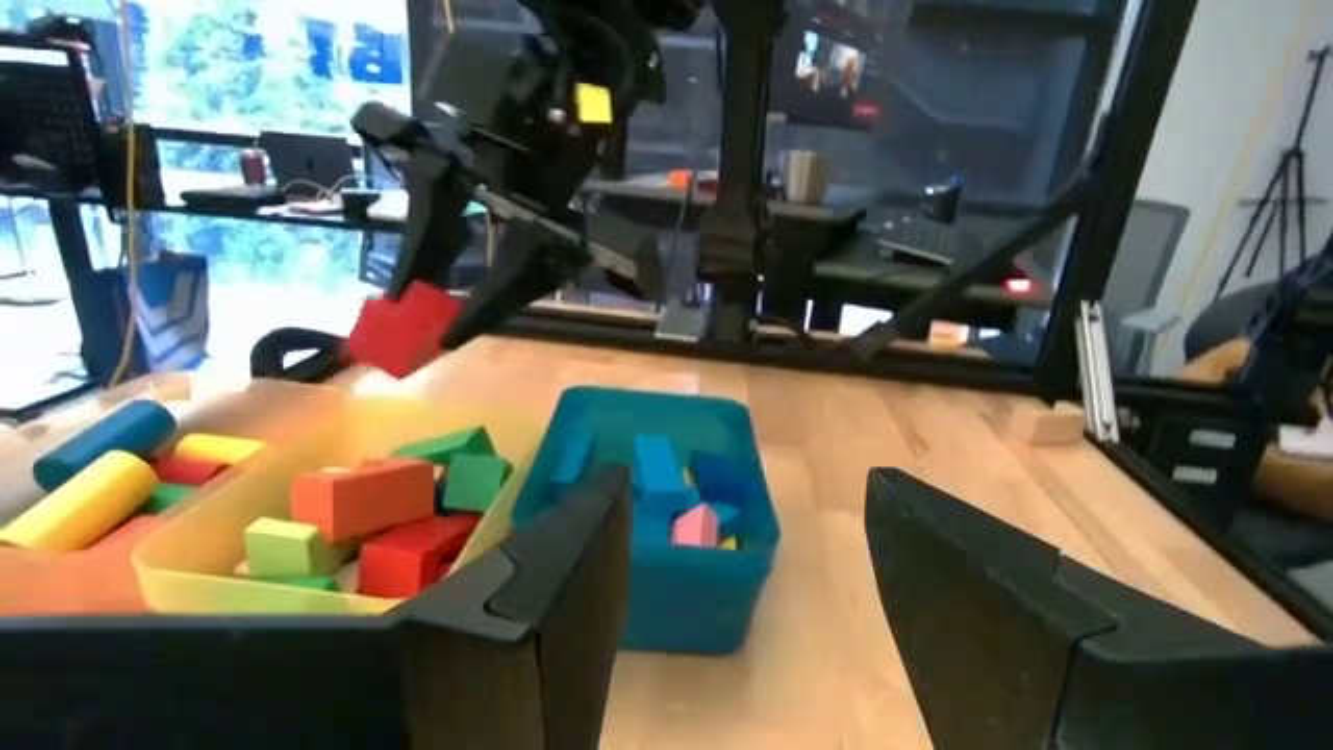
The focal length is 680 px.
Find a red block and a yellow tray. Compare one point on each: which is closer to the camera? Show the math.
Red block: at (371, 498), depth: about 32.5 cm
Yellow tray: at (371, 419), depth: about 42.2 cm
Comparison: 32.5 < 42.2
Answer: red block
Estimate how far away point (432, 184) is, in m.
0.342
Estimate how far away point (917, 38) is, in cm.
264.1
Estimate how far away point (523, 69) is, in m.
0.290
